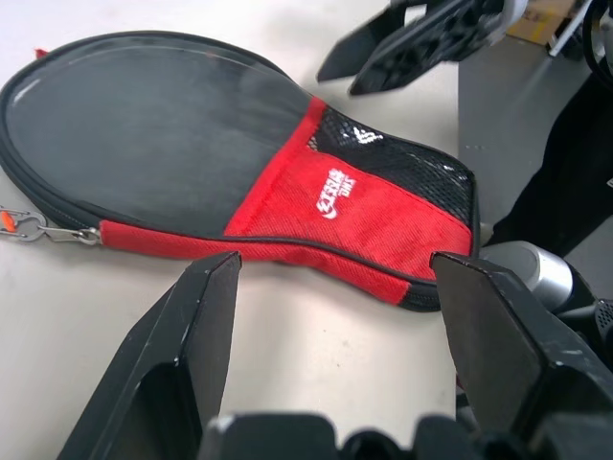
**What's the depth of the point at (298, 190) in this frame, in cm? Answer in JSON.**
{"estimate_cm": 19.8}

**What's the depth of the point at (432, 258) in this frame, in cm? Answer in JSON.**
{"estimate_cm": 11.3}

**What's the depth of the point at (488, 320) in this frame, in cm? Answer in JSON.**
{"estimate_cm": 7.5}

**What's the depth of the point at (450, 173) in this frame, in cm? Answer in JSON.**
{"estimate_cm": 22.1}

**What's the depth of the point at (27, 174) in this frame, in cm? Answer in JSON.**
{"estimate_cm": 16.6}

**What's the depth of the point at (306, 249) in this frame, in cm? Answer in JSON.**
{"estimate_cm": 17.7}

